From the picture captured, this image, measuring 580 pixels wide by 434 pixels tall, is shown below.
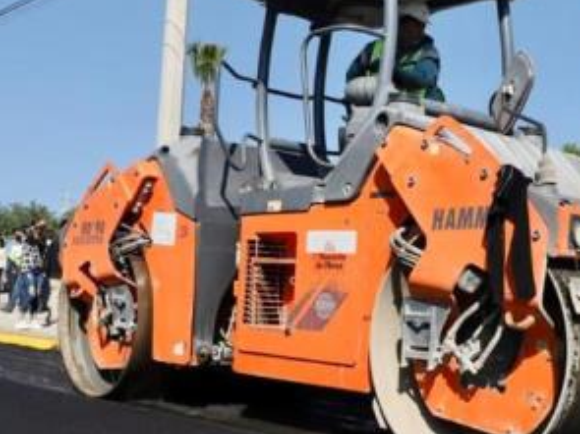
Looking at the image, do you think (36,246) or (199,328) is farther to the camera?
(36,246)

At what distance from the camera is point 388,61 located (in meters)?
4.41

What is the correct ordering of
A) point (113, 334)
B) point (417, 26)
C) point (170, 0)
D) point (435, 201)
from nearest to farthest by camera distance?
point (435, 201) → point (417, 26) → point (113, 334) → point (170, 0)

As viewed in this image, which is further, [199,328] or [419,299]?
[199,328]

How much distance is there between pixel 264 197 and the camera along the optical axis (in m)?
4.80

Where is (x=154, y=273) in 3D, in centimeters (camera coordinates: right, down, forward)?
(-73, 31, 549)

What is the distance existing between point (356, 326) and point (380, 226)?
17.1 inches

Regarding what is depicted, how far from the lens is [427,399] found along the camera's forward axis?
12.6 feet

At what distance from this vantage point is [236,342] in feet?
15.7

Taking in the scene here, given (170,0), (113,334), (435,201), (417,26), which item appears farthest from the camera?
(170,0)

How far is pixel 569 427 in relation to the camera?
3.35m

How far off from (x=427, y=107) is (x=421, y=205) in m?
0.80

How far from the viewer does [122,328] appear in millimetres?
5847

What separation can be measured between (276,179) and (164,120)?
703cm

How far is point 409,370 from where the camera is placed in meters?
3.94

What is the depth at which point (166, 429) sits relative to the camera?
4883 millimetres

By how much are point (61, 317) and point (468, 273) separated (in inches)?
140

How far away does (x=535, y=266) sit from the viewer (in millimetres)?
3352

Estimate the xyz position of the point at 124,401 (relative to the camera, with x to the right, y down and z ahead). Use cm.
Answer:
(-95, 108, 589)

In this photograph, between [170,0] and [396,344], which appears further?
[170,0]

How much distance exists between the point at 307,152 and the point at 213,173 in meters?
0.52

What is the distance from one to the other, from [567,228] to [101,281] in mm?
3360

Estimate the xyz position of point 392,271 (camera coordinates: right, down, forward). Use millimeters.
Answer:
(421, 226, 4022)
